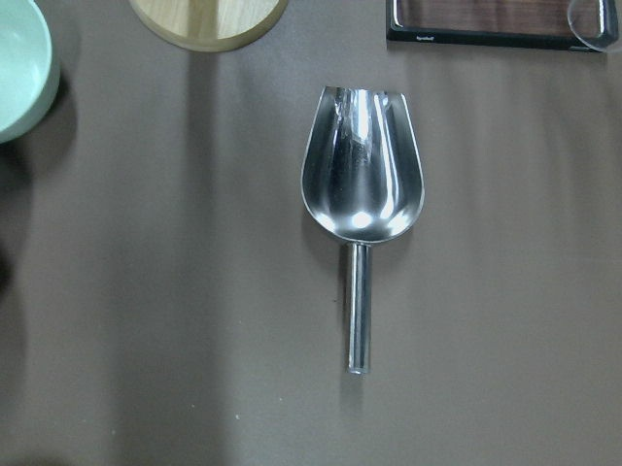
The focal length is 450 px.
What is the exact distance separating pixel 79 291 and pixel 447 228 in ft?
1.03

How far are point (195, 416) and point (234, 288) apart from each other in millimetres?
106

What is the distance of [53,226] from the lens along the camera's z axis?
14.56 inches

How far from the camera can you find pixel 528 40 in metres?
0.41

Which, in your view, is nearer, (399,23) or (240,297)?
(240,297)

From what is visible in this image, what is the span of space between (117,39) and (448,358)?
1.304 ft

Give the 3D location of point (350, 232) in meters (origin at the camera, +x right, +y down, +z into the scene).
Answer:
(0.029, 0.001, 0.344)

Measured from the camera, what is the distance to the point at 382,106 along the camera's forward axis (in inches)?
15.04

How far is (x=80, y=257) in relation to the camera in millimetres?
369

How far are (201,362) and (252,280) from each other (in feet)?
0.26

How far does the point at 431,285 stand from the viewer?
0.39 metres

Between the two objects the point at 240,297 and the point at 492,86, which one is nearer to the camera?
the point at 240,297

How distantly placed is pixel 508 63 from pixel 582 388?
297 mm

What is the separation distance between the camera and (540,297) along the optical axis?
39.1 centimetres

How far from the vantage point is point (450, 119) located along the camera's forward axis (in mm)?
405

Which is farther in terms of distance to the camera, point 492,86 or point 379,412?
point 492,86

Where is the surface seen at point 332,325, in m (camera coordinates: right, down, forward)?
(0.017, 0.079, 0.376)

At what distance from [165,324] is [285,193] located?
0.481ft

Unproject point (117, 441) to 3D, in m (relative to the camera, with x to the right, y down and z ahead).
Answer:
(-0.154, 0.166, 0.354)

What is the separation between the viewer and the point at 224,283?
1.227 feet

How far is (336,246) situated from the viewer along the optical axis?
385mm
